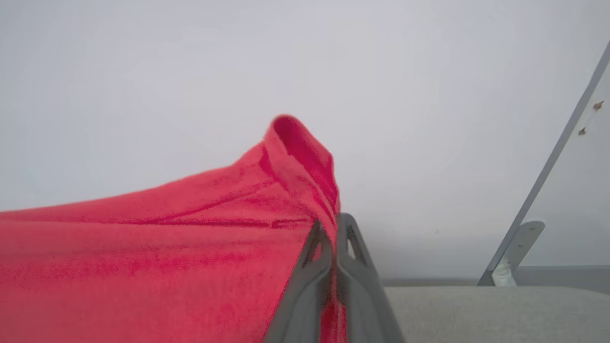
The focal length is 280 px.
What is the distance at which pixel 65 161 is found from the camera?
1.172 feet

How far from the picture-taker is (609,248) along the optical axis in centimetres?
43.8

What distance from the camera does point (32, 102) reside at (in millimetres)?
328

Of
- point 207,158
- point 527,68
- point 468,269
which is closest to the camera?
point 527,68

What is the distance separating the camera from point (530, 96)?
0.861 feet

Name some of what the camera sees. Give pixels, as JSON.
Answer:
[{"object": "garment", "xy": [134, 279]}]

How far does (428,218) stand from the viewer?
370mm

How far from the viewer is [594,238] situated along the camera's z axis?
0.426m

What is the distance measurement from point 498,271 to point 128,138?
0.569 metres

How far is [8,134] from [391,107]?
1.395ft

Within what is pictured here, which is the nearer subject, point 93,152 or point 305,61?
point 305,61

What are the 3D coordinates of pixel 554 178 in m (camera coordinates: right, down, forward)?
(0.338, 0.009, 0.354)

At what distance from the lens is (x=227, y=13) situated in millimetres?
267

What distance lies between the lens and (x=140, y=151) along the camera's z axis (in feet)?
1.114

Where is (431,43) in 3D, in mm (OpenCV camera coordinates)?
(112, -114, 243)

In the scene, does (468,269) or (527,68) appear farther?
(468,269)

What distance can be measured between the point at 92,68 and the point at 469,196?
0.451 m

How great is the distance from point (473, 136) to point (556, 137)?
9.8 centimetres
